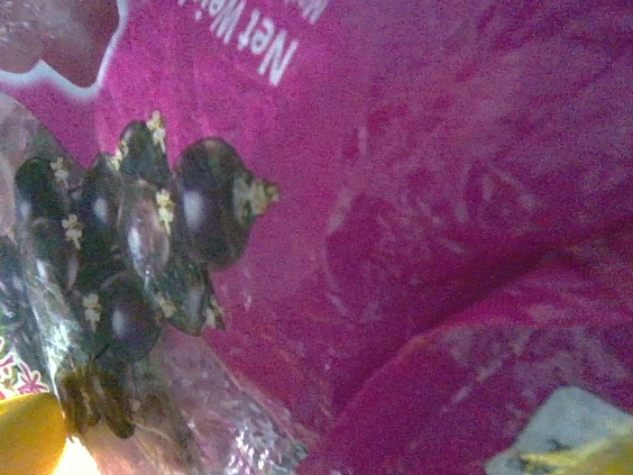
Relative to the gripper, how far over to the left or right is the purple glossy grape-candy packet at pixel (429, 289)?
0.013 m to the right.
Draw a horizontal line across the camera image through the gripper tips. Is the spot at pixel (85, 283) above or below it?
Above.
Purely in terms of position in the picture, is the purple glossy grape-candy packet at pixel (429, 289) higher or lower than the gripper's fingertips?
Higher.
